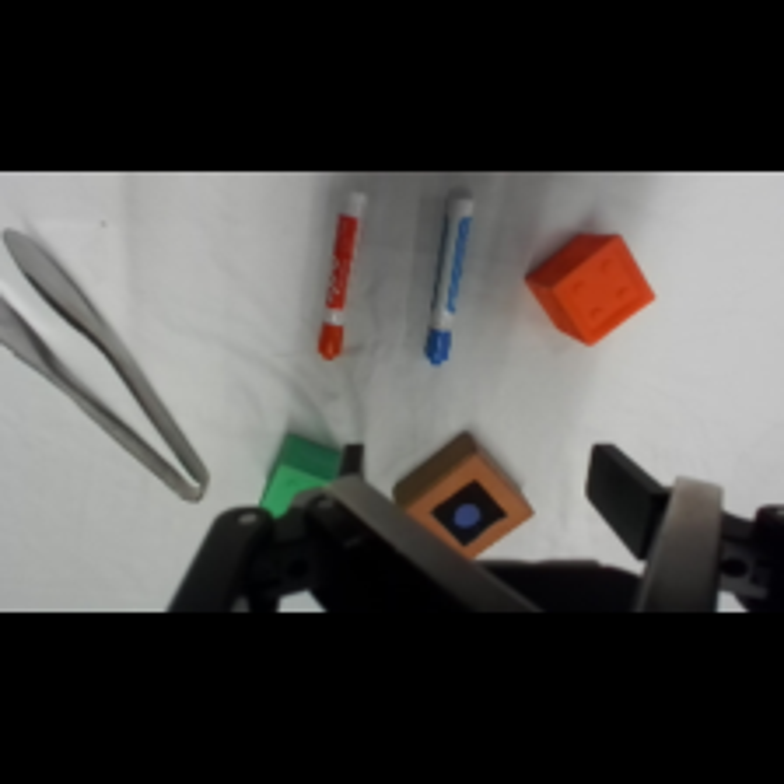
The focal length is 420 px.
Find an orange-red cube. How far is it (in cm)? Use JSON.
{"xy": [593, 285], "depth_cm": 29.6}
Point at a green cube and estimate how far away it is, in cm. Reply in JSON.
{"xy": [302, 470], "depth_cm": 33.0}
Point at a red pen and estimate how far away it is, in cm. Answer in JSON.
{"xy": [337, 274], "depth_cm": 31.1}
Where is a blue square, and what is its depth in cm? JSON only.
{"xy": [463, 502], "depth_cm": 36.7}
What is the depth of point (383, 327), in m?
0.34
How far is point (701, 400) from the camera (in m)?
0.39
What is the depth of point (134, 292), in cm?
31.8
